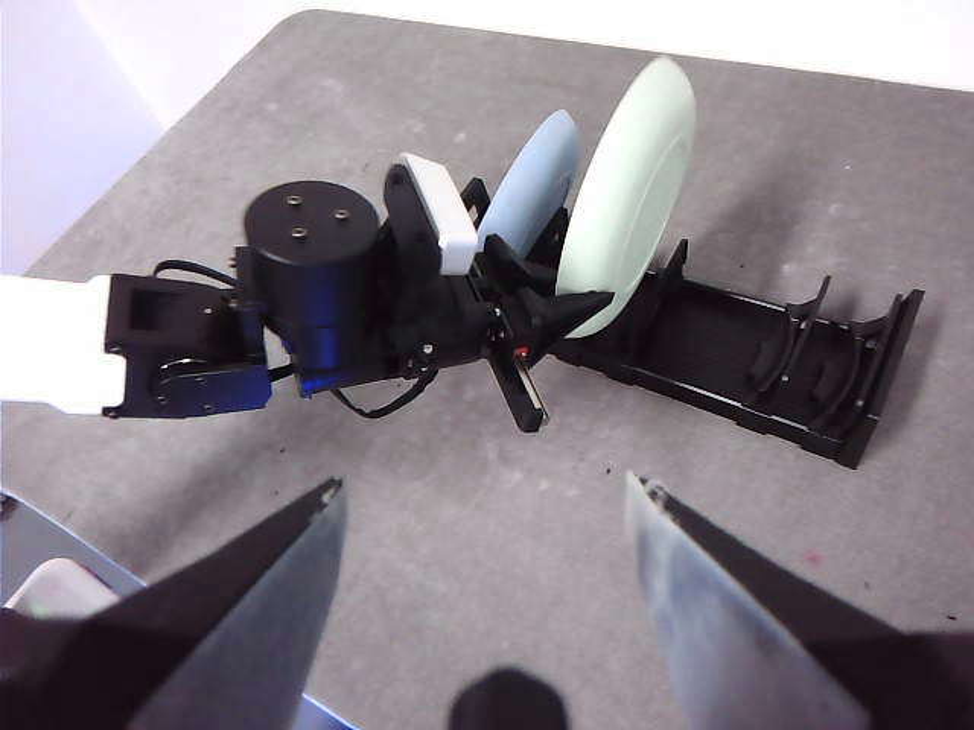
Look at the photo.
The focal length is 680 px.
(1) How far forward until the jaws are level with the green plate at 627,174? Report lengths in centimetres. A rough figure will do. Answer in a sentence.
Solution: The gripper's remaining advance to be level with the green plate at 627,174 is 28 cm.
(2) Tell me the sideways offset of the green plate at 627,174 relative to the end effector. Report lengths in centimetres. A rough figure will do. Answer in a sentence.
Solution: The lateral move that lines the hand up with the green plate at 627,174 is 7 cm to the right.
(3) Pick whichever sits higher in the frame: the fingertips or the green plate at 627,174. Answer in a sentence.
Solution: In the frame, the green plate at 627,174 appears higher than the fingertips.
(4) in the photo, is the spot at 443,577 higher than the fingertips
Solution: No.
